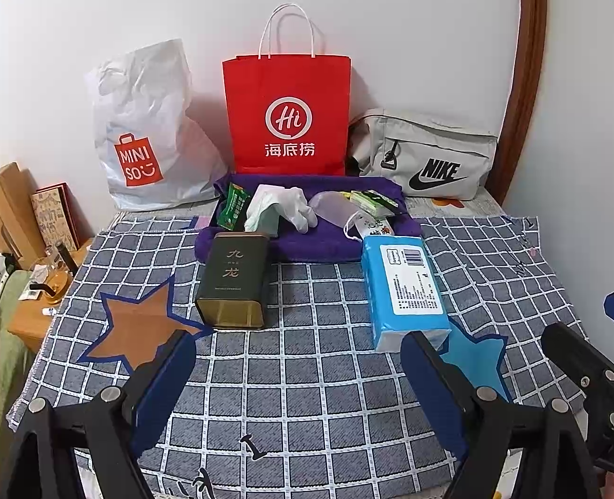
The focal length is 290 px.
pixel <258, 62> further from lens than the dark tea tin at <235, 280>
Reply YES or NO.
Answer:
YES
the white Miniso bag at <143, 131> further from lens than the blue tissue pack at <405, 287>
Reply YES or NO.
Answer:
YES
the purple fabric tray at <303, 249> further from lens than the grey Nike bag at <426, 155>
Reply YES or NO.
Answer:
NO
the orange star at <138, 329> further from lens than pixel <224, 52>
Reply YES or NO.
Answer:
NO
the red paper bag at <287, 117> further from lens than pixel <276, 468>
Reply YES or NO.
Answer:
YES
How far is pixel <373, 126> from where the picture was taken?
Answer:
around 537 mm
